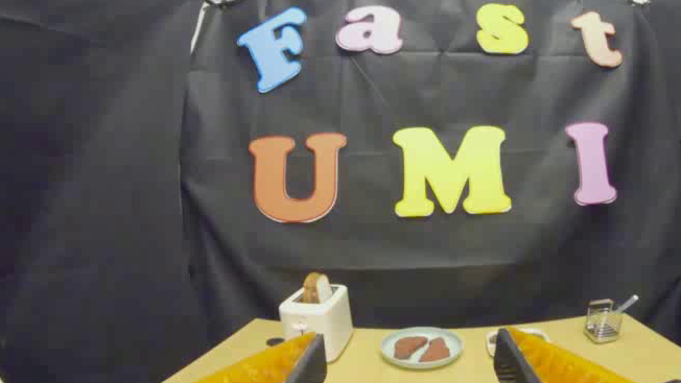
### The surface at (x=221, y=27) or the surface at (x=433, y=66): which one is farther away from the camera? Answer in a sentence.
Of the surface at (x=221, y=27) and the surface at (x=433, y=66), the one farther from the camera is the surface at (x=221, y=27).

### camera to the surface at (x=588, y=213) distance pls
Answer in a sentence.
The z-distance from the camera to the surface at (x=588, y=213) is 0.859 m.

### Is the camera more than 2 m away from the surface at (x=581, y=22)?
nope

